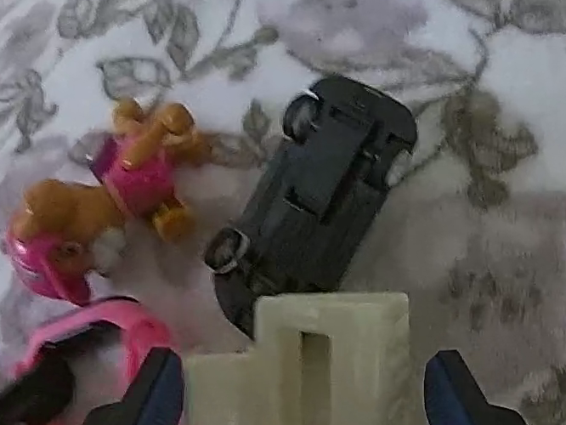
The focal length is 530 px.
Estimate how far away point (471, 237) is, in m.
0.14
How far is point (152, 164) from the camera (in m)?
0.16
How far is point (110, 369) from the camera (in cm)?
16.3
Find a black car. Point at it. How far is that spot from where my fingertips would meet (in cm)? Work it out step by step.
Where the fingertips would meet: pixel (303, 365), depth ~ 12.9 cm
Black car: pixel (325, 184), depth ~ 13.3 cm
Ahead = object depth - fingertip depth = 13.3 - 12.9 = 0.4 cm
Right of the fingertips ~ 0.6 cm
Down from the fingertips ~ -4.6 cm
Total distance = sqrt(ahead**2 + right**2 + down**2) = sqrt(0.4**2 + 0.6**2 + (-4.6)**2) = 4.7 cm
